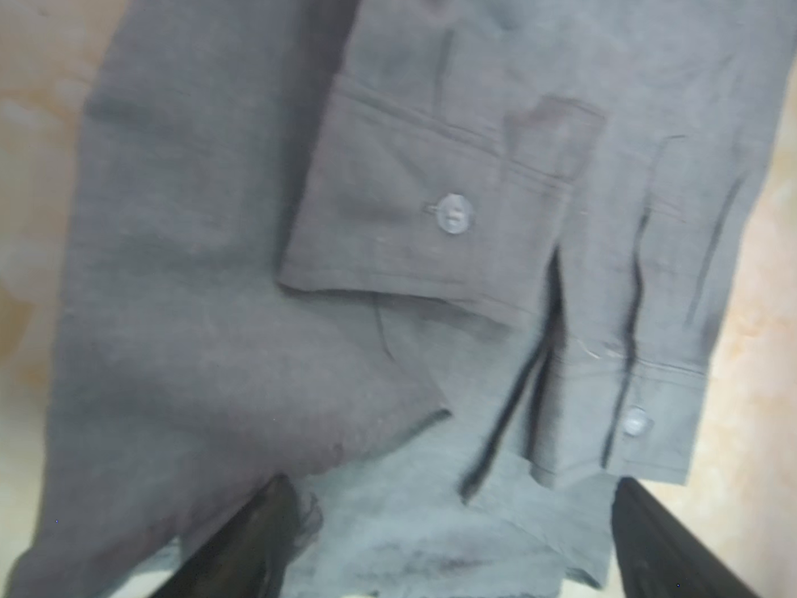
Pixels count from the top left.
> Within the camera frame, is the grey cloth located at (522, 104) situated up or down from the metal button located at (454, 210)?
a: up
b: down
a
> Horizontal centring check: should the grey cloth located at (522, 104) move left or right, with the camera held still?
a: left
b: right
a
